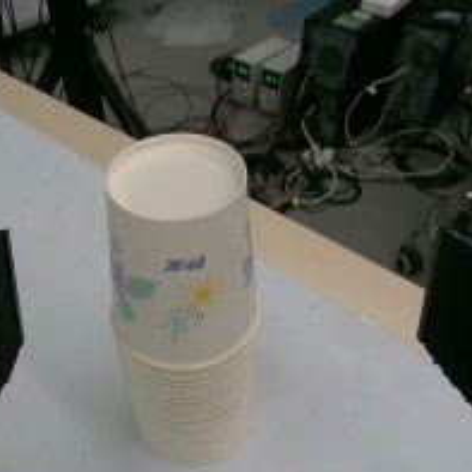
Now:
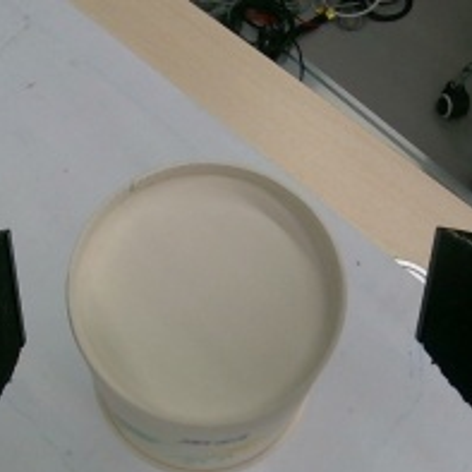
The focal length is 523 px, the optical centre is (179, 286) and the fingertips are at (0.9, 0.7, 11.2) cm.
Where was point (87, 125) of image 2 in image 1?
[100, 231]
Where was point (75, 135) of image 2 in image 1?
[91, 237]
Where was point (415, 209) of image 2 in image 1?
[356, 279]
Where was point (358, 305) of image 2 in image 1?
[311, 334]
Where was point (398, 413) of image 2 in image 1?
[355, 411]
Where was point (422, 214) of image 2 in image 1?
[361, 280]
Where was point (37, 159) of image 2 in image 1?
[63, 253]
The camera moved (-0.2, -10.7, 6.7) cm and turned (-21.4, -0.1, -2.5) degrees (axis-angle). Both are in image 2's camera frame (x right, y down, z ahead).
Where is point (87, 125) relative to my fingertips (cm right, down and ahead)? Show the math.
In image 1: (100, 231)
Lens distortion: small
Corrected for the turn = (100, 231) rotated by (21.4, 0.1, 2.5) degrees = (99, 11)
Parallax in y = 11 - 125 = -114 px
Pixels from centre = 11 - 286 = -275 px
Depth = (focal length × move down - pixels from centre × move ahead) / parallax = (523 × (-10.7) - (-275) × 6.7) / (-114) = (-5596.1 - (-1842.5)) / (-114) = -3753.6 / (-114) = 32.9 cm
Right of the camera = (x - centre x) × depth / focal length = (87 - 179) × 32.9 / 523 = -5.8 cm
Down from the camera = (y - centre y) × depth / focal length = (125 - 286) × 32.9 / 523 = -10.1 cm
From the fingertips = (right, down, depth) - fingertips = (-5.8, -10.1, 32.9) - (0.9, 0.7, 11.2) = (-6.7, -10.8, 21.7) cm
Between the fingers? no
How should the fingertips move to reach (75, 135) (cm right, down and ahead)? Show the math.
In image 1: (91, 237)
Lens distortion: small
Corrected for the turn = (91, 237) rotated by (21.4, 0.1, 2.5) degrees = (89, 18)
Parallax in y = 18 - 135 = -117 px
Pixels from centre = 18 - 286 = -268 px
Depth = (focal length × move down - pixels from centre × move ahead) / parallax = (523 × (-10.7) - (-268) × 6.7) / (-117) = (-5596.1 - (-1795.6)) / (-117) = -3800.5 / (-117) = 32.5 cm
Right of the camera = (x - centre x) × depth / focal length = (75 - 179) × 32.5 / 523 = -6.5 cm
Down from the camera = (y - centre y) × depth / focal length = (135 - 286) × 32.5 / 523 = -9.4 cm
From the fingertips = (right, down, depth) - fingertips = (-6.5, -9.4, 32.5) - (0.9, 0.7, 11.2) = (-7.4, -10.1, 21.3) cm
Between the fingers? no
